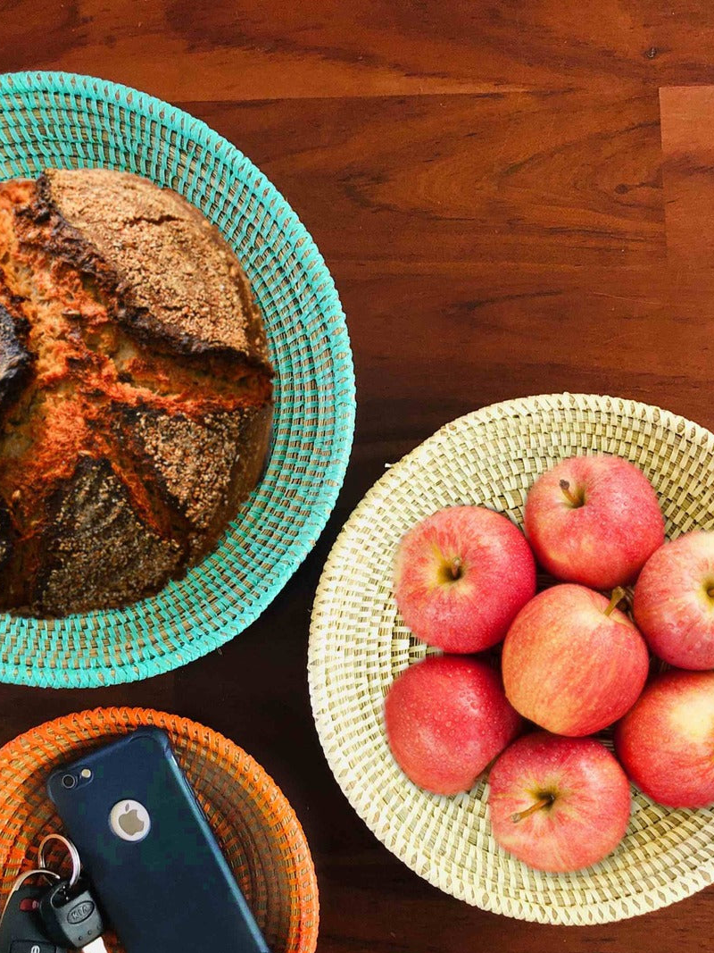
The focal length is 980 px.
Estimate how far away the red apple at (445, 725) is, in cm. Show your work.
Endpoints: (449, 655), (449, 795)
True size ≈ 10.2 cm
Size in the image = 795 - 655 = 140 px
Depth = focal length · true size / size in the image = 980 · 10.2 / 140 = 71.4 cm
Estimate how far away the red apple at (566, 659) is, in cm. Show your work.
Endpoints: (575, 584), (575, 736)
True size ≈ 10.3 cm
Size in the image = 736 - 584 = 152 px
Depth = focal length · true size / size in the image = 980 · 10.3 / 152 = 66.4 cm
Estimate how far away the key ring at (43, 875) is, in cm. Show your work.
Endpoints: (10, 893), (61, 877)
True size ≈ 4.4 cm
Size in the image = √((61 - 10)² + (893 - 877)²) = 53 px
Depth = focal length · true size / size in the image = 980 · 4.4 / 53 = 81.4 cm
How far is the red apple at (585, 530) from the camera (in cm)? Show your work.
Endpoints: (524, 521), (664, 522)
True size ≈ 9.9 cm
Size in the image = √((664 - 524)² + (522 - 521)²) = 140 px
Depth = focal length · true size / size in the image = 980 · 9.9 / 140 = 69.3 cm
